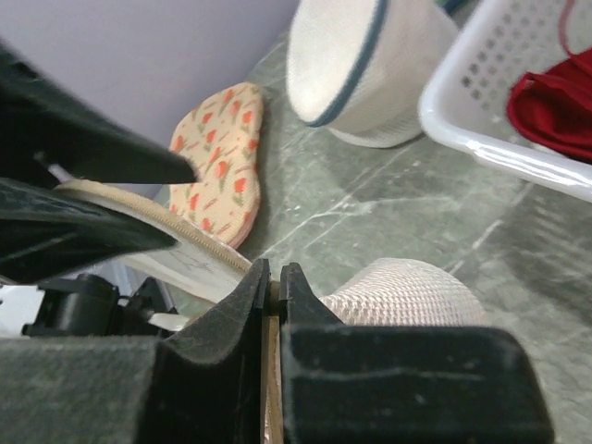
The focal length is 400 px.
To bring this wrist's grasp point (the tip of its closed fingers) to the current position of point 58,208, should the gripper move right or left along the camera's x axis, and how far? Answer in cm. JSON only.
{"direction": "left", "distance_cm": 8.6}

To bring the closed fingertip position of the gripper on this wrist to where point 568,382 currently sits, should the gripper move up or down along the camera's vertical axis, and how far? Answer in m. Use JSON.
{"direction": "down", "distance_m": 0.081}

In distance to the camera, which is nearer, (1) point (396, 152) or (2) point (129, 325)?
(1) point (396, 152)

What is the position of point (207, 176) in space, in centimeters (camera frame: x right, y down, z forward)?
(-11.5, -6.0, 52.3)

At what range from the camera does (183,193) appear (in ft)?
1.794

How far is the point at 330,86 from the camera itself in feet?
1.176

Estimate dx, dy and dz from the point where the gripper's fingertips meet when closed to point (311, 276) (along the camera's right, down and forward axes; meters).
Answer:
(0.022, 0.037, 0.261)

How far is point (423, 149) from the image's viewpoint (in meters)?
0.387

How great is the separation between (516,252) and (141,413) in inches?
12.53

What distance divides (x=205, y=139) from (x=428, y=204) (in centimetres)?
35.2

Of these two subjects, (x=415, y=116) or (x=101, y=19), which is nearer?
(x=415, y=116)

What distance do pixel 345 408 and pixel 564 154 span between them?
26.9 cm

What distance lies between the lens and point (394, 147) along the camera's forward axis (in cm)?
41.0

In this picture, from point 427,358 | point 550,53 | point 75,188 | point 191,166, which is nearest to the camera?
point 427,358

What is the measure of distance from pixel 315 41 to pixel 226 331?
384mm

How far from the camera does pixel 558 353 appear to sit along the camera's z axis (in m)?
0.255

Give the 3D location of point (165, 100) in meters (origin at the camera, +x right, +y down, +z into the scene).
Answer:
(-0.215, -0.200, 0.656)

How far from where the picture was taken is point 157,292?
553 mm

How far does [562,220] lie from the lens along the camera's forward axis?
28.5 cm

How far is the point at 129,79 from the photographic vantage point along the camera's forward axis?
61.5 centimetres

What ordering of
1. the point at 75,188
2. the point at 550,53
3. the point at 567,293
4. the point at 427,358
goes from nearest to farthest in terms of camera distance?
1. the point at 427,358
2. the point at 75,188
3. the point at 567,293
4. the point at 550,53

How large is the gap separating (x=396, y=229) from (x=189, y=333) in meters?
0.311

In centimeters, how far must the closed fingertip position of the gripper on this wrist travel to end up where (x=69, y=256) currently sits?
10.3

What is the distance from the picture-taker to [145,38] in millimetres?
598

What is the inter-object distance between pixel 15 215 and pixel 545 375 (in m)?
0.302

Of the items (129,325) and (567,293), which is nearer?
(567,293)

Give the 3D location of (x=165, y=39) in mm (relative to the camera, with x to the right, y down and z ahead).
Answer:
(-202, -281, 612)
